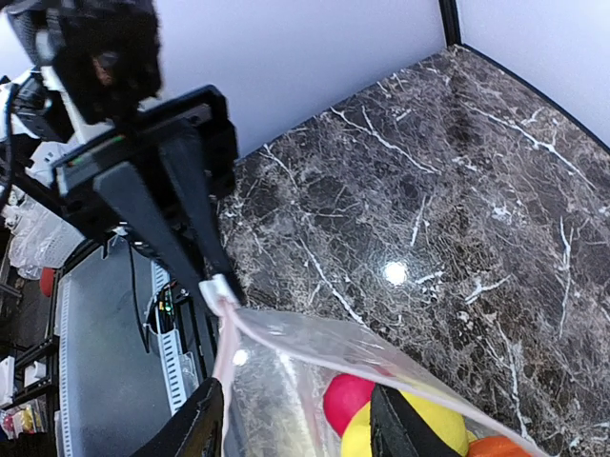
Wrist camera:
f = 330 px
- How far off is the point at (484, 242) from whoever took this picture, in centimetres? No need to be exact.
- 39 cm
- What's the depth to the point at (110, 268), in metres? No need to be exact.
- 0.69 m
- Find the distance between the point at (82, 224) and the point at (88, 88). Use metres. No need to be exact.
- 0.09 m
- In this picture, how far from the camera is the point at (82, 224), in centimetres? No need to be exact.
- 15 cm
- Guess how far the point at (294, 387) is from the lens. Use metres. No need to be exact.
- 0.40 m
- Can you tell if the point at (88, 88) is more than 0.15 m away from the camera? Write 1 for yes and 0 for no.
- 0
